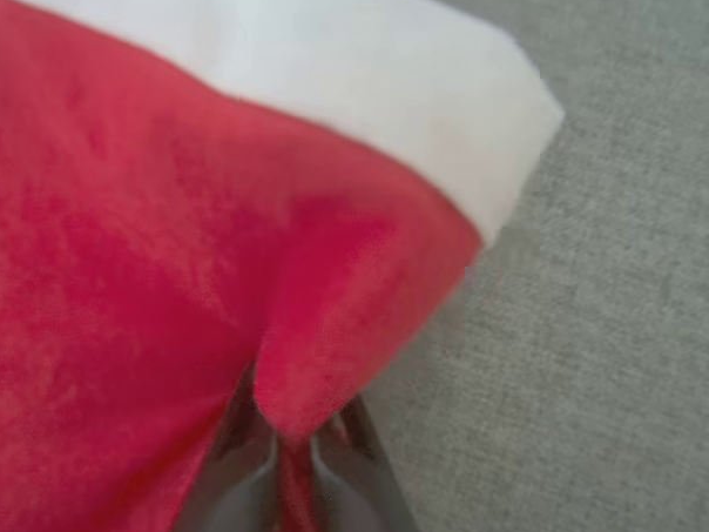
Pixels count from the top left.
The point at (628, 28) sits 123 mm from the camera.
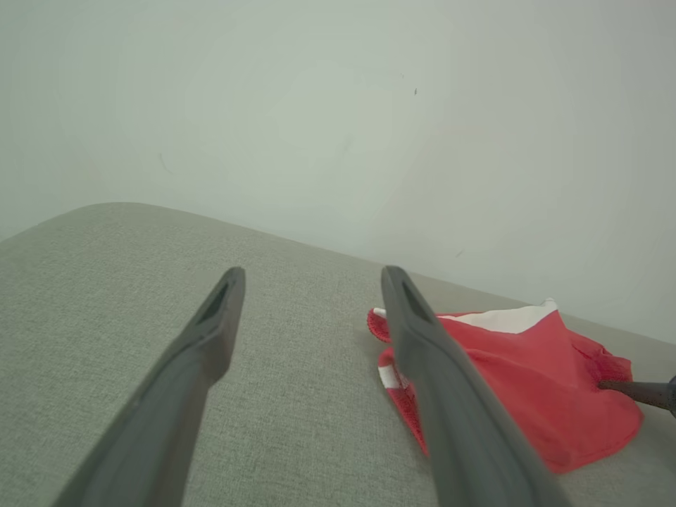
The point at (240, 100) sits 560 mm from the camera.
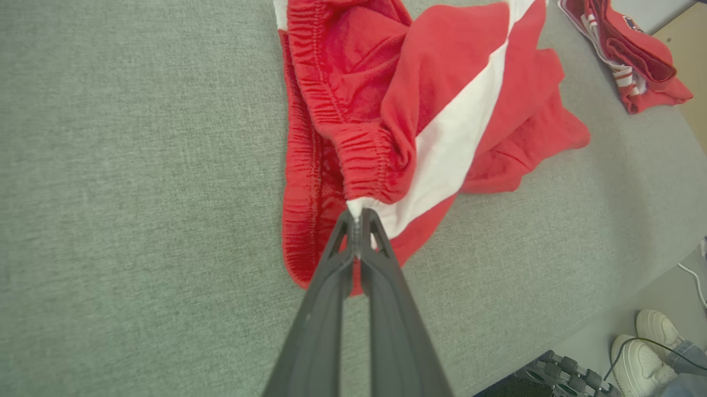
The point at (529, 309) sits 186 mm from the camera.
